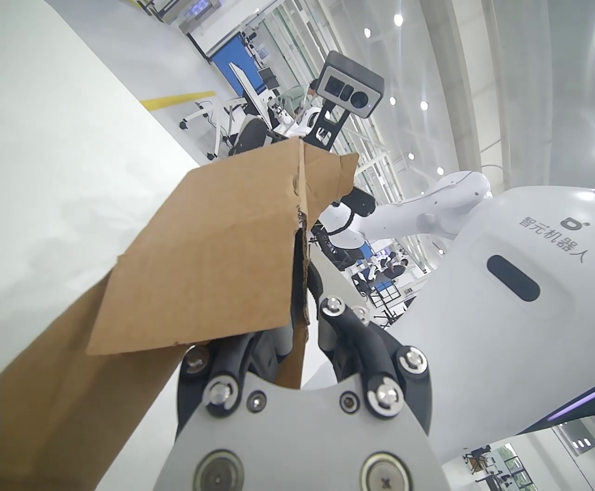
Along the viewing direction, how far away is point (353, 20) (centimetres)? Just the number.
448

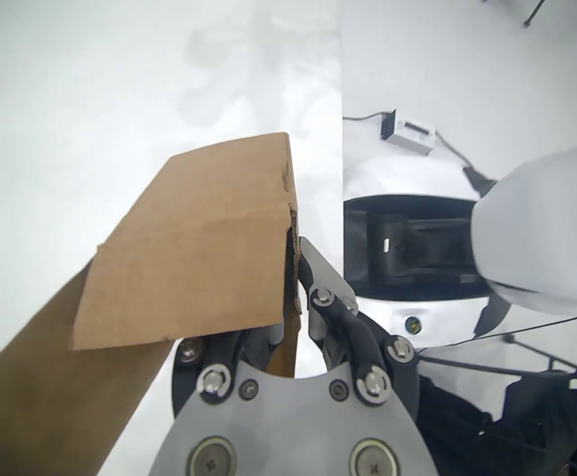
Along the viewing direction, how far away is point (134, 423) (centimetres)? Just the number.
20

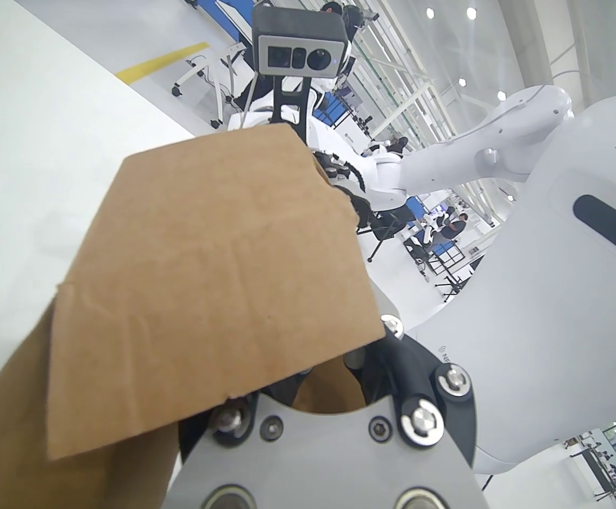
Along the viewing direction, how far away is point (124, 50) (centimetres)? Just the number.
190

